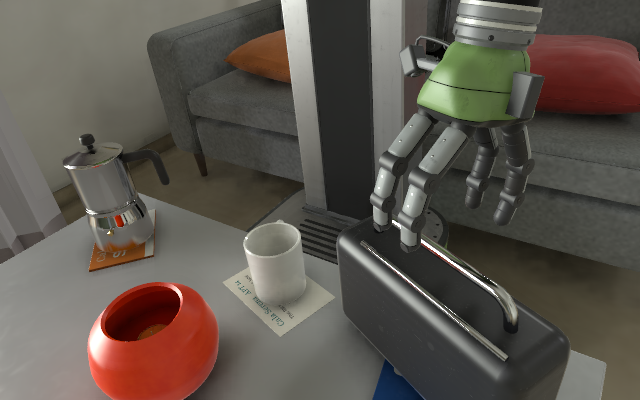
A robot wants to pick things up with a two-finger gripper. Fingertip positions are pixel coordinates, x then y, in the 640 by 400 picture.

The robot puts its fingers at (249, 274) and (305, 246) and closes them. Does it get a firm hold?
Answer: Yes

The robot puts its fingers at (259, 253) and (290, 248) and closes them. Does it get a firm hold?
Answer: No

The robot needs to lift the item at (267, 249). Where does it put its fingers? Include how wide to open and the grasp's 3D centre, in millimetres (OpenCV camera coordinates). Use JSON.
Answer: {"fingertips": [[243, 262], [306, 249]], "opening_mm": 90, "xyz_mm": [-63, 79, 638]}

